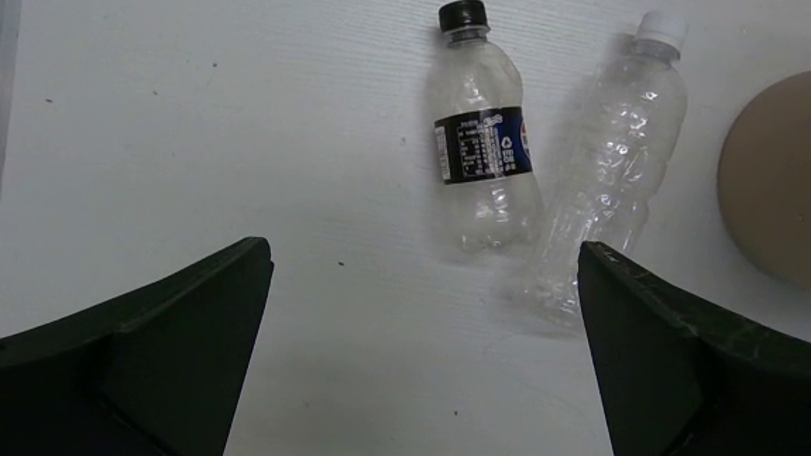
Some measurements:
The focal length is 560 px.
Input: What left-right shift would put the TCP in line with the dark-labelled bottle?
Output: 3.0 cm right, more or less.
Input: Along the gripper's axis, how far is the dark-labelled bottle ahead of the jaws?
Output: Approximately 14.3 cm.
